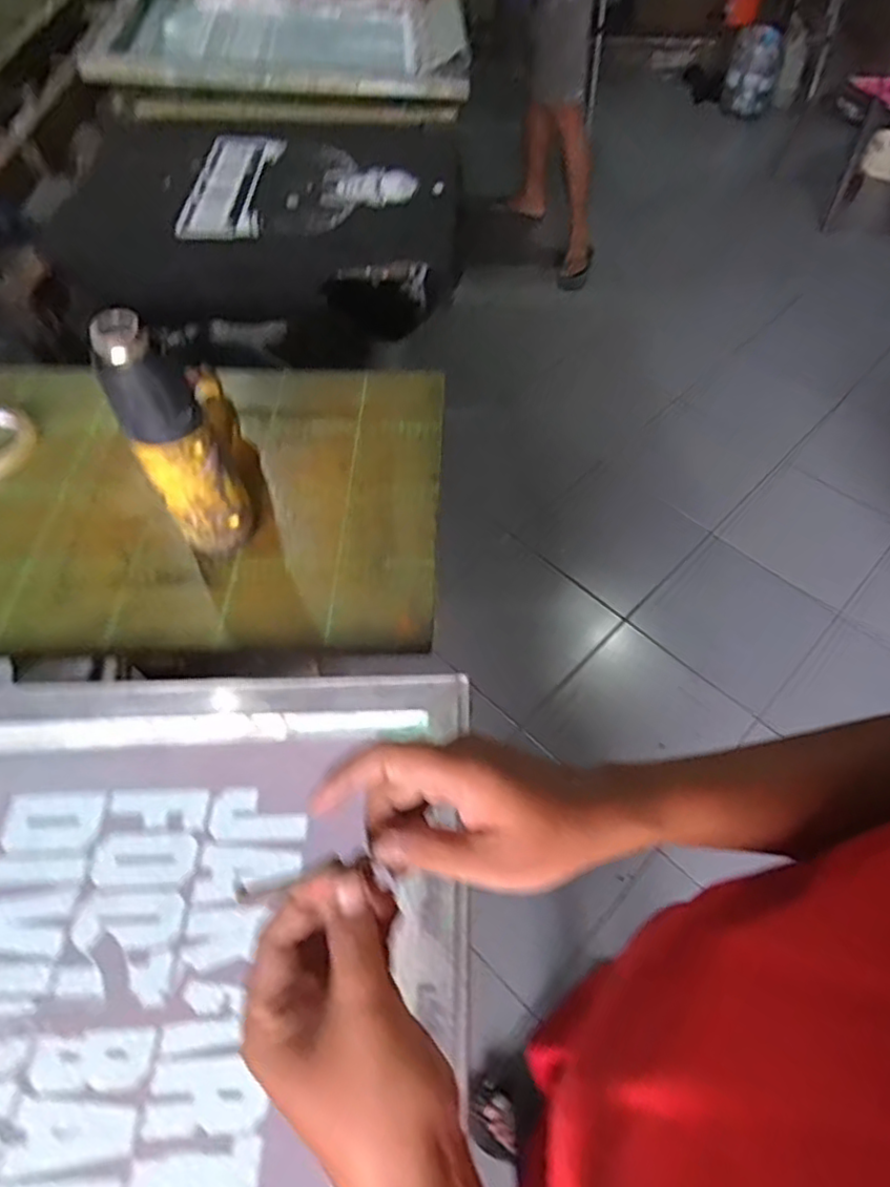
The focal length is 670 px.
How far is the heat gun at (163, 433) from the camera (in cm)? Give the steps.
Endpoints: (119, 307), (239, 548)
Physical size ≈ 25.9 cm
Apparent size = sqrt((239 - 119)^2 + (548 - 307)^2) = 269 px
Depth = focal length * physical size / apparent size = 670 * 25.9 / 269 = 64.5 cm
